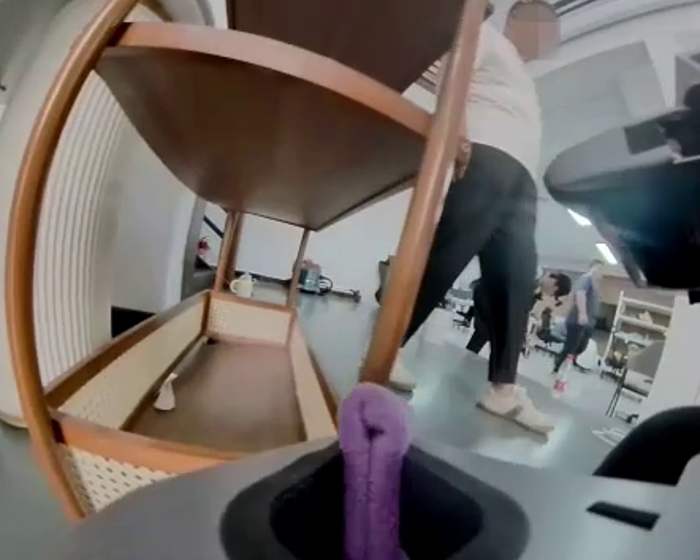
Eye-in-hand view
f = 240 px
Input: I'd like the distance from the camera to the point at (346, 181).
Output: Approx. 0.282 meters.
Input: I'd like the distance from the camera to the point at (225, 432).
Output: Approx. 0.306 meters.
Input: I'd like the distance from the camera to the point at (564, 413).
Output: Approx. 0.656 meters.
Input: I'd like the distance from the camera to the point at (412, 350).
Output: Approx. 1.208 meters.
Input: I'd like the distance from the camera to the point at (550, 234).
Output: Approx. 4.172 meters.
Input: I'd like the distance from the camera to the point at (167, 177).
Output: Approx. 0.601 meters.
